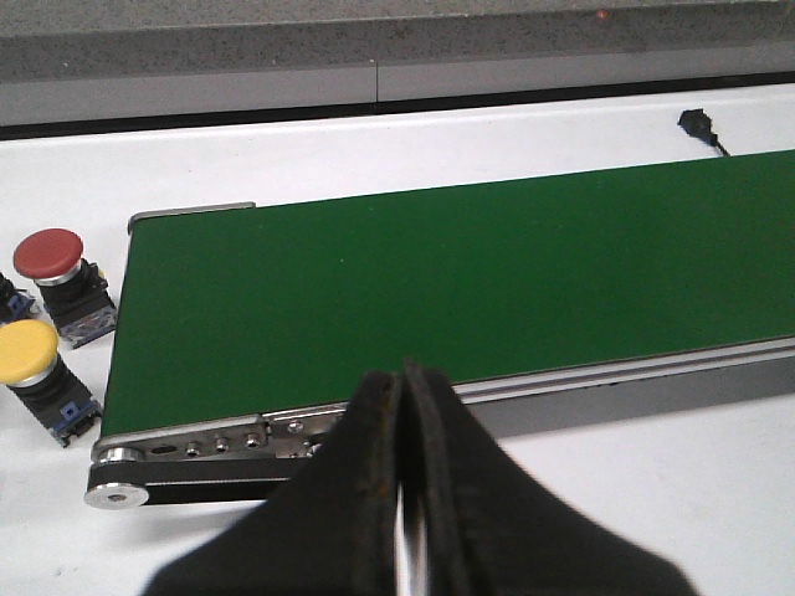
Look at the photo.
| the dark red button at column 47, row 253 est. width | 1.5 in |
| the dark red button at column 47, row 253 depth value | 14.2 in |
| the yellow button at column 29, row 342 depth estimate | 12.6 in |
